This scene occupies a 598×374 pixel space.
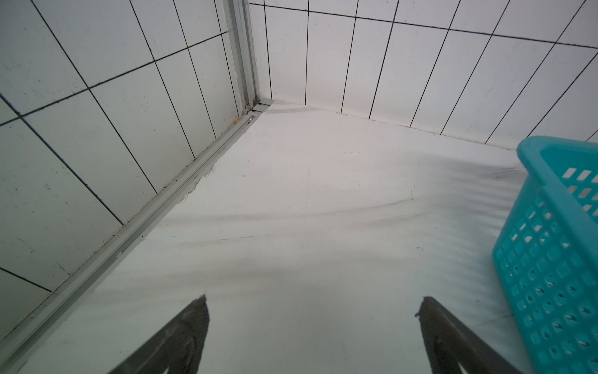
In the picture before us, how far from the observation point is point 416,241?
214 mm

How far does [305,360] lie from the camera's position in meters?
0.146

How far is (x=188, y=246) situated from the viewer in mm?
198

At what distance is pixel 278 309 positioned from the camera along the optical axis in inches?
6.54

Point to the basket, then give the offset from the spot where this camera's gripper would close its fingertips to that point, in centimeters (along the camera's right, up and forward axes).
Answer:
[550, 259], offset (16.2, 0.6, 4.4)

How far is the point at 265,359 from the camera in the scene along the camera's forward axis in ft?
0.475

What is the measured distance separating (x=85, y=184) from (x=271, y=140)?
0.220 meters

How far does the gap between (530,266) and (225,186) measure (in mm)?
286

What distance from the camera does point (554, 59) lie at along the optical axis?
287 millimetres

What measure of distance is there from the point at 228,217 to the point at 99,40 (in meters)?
0.208

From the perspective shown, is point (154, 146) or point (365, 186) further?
point (154, 146)

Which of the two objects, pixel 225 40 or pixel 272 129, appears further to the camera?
pixel 225 40

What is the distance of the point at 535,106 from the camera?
0.324 metres

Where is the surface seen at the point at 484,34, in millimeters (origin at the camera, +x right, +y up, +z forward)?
(250, 202, 295)

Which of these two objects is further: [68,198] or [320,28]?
[320,28]

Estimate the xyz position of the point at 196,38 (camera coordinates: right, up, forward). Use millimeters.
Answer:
(-166, 208, 313)

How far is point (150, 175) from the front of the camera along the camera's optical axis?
0.292 m
